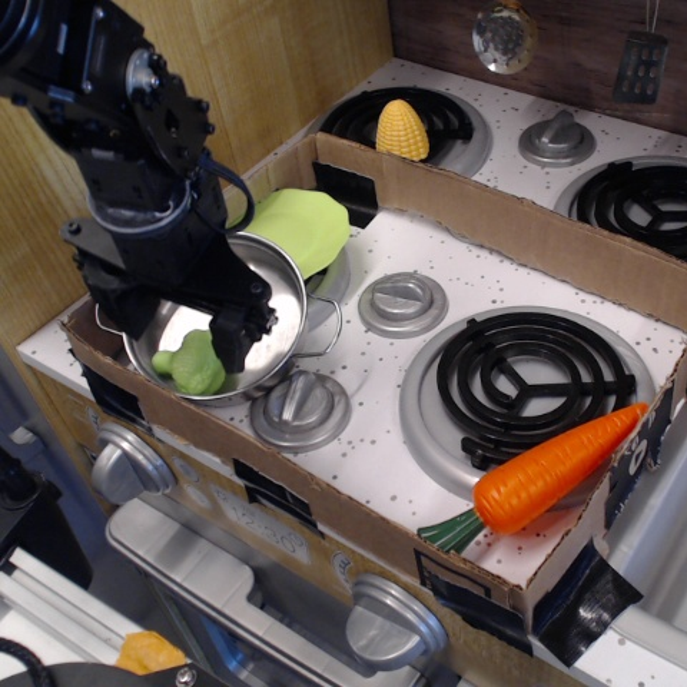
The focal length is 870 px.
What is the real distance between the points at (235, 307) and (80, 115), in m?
0.124
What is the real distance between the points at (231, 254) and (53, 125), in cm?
9.7
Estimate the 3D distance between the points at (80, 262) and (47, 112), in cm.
13.1
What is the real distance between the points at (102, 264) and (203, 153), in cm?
7.7
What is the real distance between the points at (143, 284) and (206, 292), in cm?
2.9
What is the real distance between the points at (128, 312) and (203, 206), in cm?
8.3
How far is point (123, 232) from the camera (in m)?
0.339
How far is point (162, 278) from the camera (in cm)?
37.8
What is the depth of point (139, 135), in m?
0.320
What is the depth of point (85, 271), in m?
0.400
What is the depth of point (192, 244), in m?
0.378
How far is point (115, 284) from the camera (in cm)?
40.4
